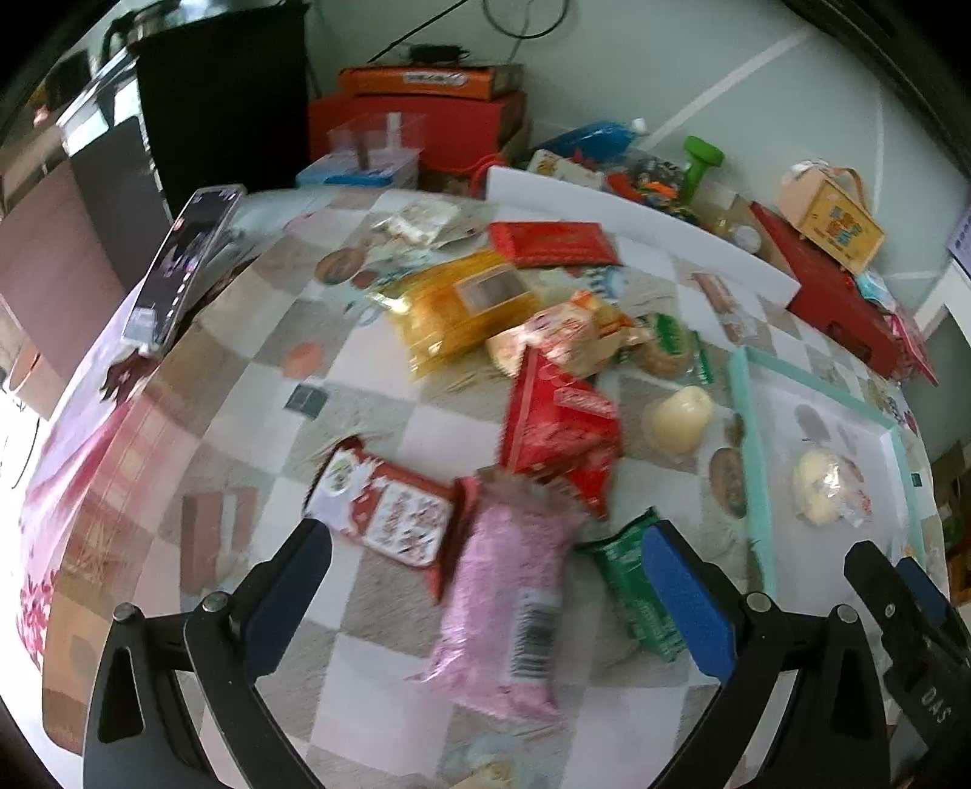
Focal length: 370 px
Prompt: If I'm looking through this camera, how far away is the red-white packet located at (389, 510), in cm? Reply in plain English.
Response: The z-distance from the camera to the red-white packet located at (389, 510) is 15.5 centimeters.

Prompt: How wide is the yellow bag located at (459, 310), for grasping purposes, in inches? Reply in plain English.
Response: Edge to edge, the yellow bag located at (459, 310) spans 2.2 inches.

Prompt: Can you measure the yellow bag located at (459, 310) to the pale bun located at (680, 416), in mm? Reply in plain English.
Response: As the crow flies, the yellow bag located at (459, 310) to the pale bun located at (680, 416) is 144 millimeters.

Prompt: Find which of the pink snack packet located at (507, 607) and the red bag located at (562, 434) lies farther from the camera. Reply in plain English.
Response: Between the pink snack packet located at (507, 607) and the red bag located at (562, 434), the more distant from the lens is the red bag.

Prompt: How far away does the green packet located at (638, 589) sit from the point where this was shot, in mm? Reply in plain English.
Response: Seen from the camera, the green packet located at (638, 589) lies at a depth of 147 millimeters.

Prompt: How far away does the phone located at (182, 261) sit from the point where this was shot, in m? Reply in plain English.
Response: The phone located at (182, 261) appears at a camera distance of 0.217 meters.

